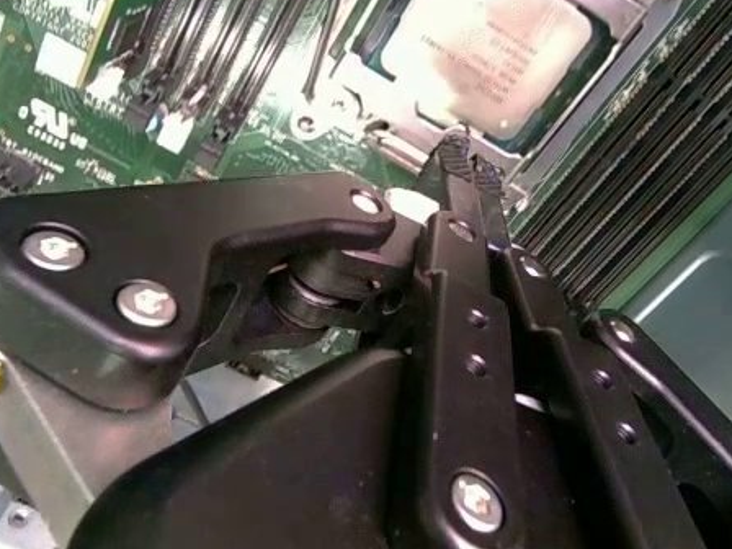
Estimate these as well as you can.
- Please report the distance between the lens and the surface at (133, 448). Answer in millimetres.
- About 70 mm from the camera.
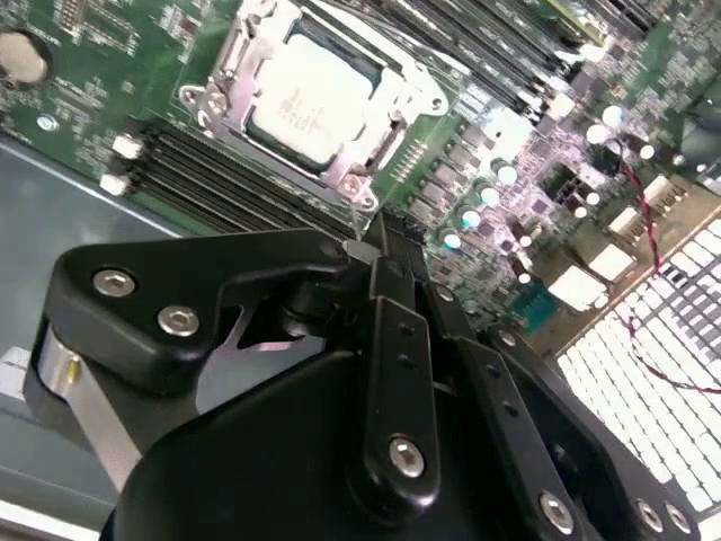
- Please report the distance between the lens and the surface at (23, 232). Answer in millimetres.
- About 222 mm from the camera.
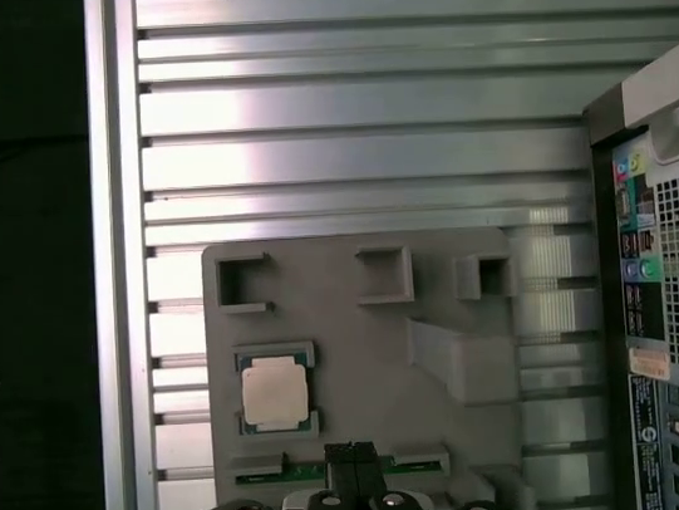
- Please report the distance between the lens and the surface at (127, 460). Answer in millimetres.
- About 343 mm from the camera.
